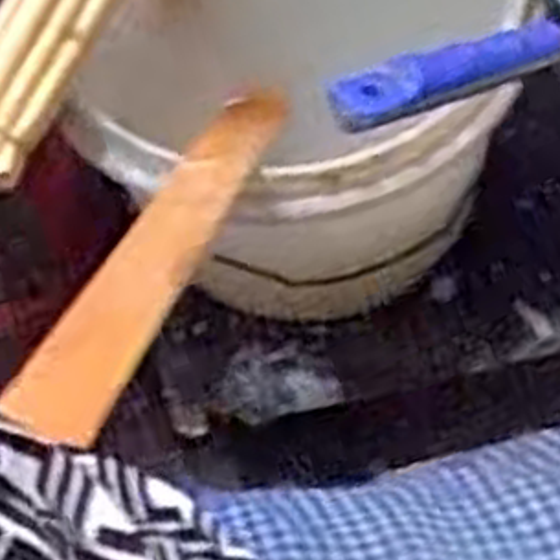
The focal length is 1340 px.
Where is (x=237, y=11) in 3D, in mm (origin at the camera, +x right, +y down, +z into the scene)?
(-23, -143, 714)

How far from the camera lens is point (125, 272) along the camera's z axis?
1.563ft

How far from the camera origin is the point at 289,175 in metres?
0.613

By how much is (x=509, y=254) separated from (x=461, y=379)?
83 millimetres

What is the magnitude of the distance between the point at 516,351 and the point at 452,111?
271 mm

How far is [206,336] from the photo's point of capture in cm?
82.2

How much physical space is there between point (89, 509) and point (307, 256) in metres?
0.439

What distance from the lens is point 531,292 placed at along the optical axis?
83.3cm

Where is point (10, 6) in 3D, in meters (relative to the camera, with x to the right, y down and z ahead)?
(-0.119, -0.121, 0.594)

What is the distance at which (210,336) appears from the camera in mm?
825

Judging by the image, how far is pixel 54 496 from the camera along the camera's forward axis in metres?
0.266

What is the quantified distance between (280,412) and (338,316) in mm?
70

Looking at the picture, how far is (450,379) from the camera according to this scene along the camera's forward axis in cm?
83.9

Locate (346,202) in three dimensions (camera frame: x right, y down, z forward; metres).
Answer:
(0.031, -0.036, 0.628)

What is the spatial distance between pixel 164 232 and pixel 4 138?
0.386 feet

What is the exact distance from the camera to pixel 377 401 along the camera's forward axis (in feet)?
2.760

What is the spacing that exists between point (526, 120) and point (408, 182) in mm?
199

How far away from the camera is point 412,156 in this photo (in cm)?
61.5
